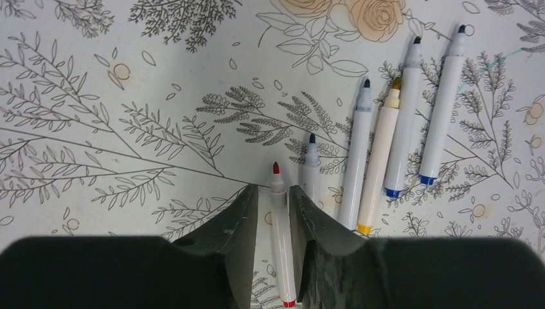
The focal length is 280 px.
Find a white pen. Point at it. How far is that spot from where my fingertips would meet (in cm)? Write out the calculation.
Where the fingertips would meet: at (273, 192), depth ≈ 14.9 cm
White pen: at (449, 83), depth ≈ 14.9 cm
Forward = object depth - fingertip depth = 14.9 - 14.9 = 0.0 cm
Right of the fingertips ≈ 9.5 cm
Down from the fingertips ≈ -5.8 cm
Total distance = √(forward² + right² + down²) = √(0.0² + 9.5² + (-5.8)²) = 11.1 cm
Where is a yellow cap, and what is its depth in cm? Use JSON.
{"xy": [364, 228], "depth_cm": 15.9}
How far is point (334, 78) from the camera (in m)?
0.15
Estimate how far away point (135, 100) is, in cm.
13.5
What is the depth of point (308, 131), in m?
0.15
